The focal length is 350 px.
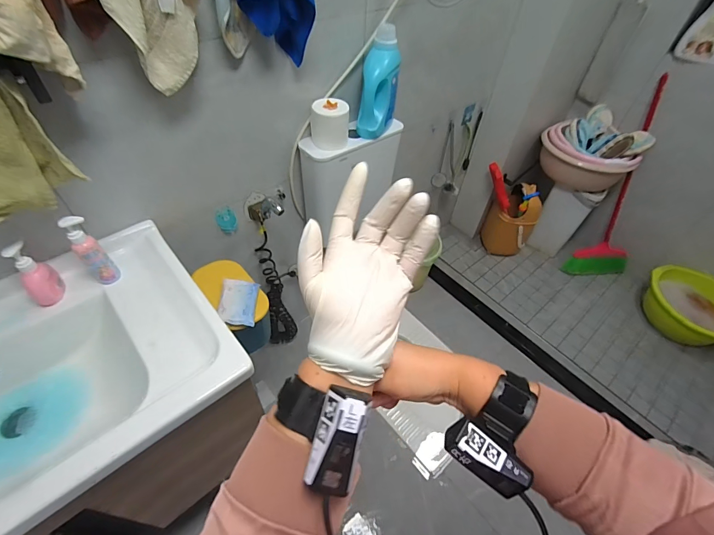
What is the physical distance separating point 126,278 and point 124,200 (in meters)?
0.18

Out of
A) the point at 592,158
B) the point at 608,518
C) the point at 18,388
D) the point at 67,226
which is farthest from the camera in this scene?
the point at 592,158

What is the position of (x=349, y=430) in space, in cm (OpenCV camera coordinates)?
(-0.5, 11.1, 23.9)

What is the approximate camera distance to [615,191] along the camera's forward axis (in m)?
1.63

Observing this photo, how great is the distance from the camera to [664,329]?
1702 mm

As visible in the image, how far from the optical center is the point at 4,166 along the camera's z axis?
52.9 cm

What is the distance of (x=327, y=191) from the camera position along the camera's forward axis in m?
0.99

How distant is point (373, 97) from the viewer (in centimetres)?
92.5

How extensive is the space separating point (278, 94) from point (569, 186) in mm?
1440

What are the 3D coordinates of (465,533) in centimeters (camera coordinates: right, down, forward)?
(34.9, 85.5, 112.5)

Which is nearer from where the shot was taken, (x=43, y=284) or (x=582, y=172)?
(x=43, y=284)

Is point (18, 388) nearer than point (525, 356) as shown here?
Yes

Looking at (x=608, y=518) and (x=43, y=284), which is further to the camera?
(x=43, y=284)

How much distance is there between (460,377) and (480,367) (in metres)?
0.02

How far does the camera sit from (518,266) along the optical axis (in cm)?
187.1

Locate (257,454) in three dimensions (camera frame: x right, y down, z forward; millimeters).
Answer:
(-78, 147, 275)

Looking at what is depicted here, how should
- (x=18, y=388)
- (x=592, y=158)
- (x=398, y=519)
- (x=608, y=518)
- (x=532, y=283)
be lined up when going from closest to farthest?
(x=608, y=518) < (x=18, y=388) < (x=398, y=519) < (x=592, y=158) < (x=532, y=283)

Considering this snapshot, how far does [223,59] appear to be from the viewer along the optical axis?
0.73 metres

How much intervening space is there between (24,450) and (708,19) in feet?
7.83

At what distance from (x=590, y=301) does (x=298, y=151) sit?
5.354ft

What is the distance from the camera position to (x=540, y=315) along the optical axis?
5.578 feet

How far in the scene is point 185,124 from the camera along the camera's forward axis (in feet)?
2.51

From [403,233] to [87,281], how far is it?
2.519ft
